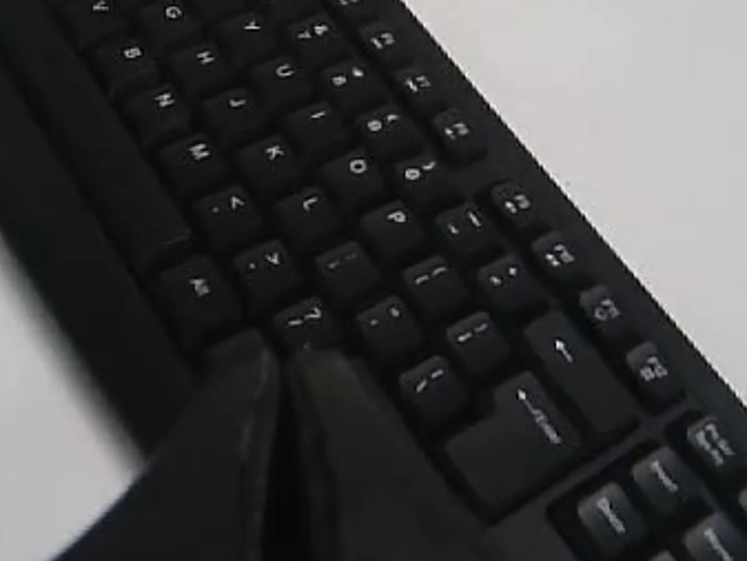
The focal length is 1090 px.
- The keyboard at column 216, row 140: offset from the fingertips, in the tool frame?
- Left by 0.5 inches; down by 1.0 inches; forward by 7.6 inches
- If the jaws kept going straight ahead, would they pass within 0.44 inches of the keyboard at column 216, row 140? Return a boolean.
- False
